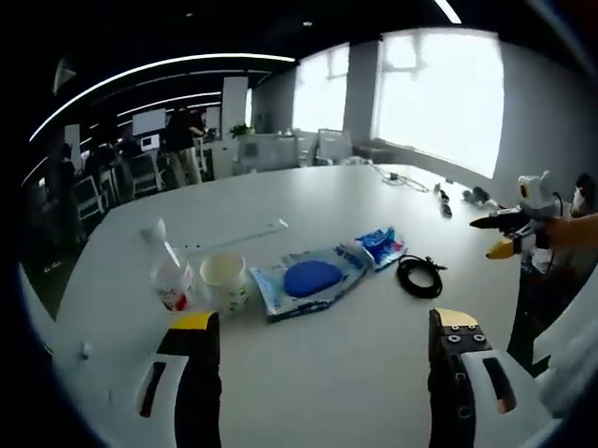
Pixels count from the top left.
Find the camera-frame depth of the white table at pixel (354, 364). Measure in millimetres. 215 mm or so.
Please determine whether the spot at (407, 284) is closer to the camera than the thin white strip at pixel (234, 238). yep
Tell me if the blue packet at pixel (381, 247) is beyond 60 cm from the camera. nope
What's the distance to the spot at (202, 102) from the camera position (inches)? It's about 152.3 in away.
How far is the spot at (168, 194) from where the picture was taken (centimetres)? About 70.4 cm from the camera.
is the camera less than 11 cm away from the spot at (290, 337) nope
